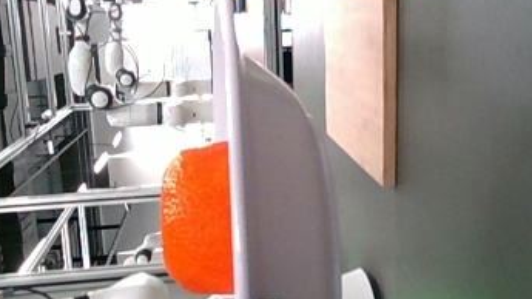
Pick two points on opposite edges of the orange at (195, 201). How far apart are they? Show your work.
Physical span ≈ 6.1 cm
Opposite edges: (194, 149), (198, 294)
Apparent span = √((198 - 194)² + (294 - 149)²) = 145 px
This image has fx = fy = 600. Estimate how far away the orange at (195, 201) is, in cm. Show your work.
Distance from the camera = focal length · physical span / apparent span = 600 · 6.1 / 145 = 25.2 cm
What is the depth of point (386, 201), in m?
0.777
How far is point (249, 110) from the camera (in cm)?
18.3
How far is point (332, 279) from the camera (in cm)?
17.8
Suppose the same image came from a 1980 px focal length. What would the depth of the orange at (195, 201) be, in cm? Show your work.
Distance from the camera = focal length · physical span / apparent span = 1980 · 6.1 / 145 = 83.3 cm
